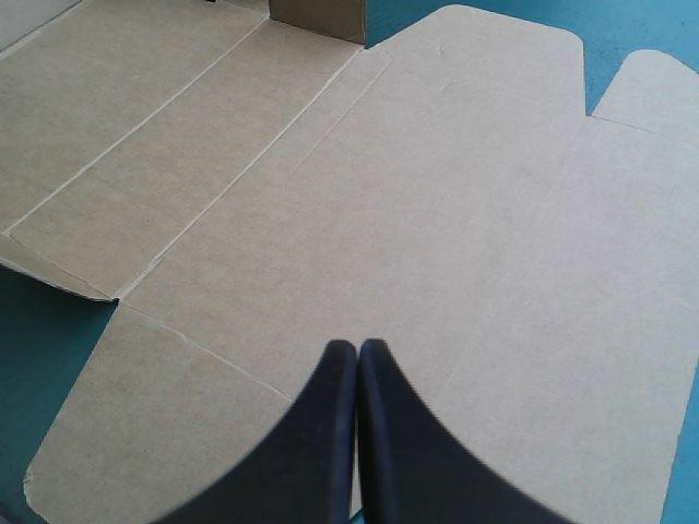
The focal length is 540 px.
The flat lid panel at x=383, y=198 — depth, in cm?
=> 35.1 centimeters
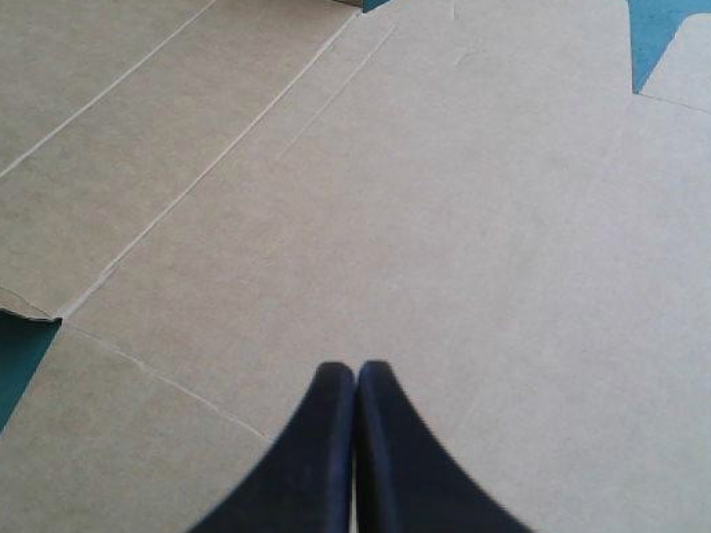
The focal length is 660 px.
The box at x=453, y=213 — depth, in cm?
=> 34.2 centimeters
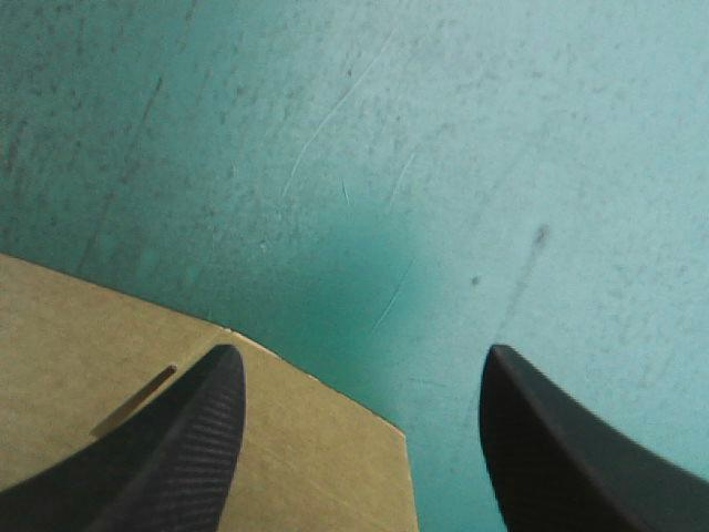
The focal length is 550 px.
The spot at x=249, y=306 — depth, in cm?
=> 26.2 centimeters
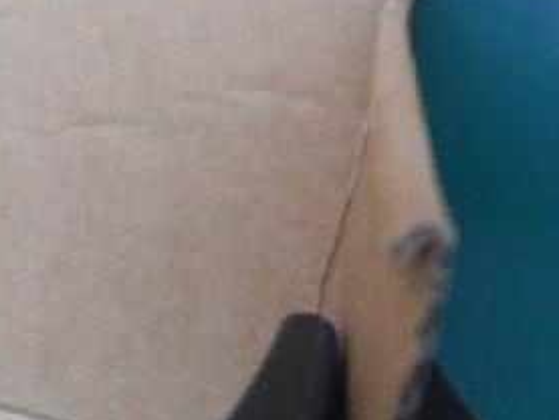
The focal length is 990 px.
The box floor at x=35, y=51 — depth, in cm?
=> 15.5 centimeters
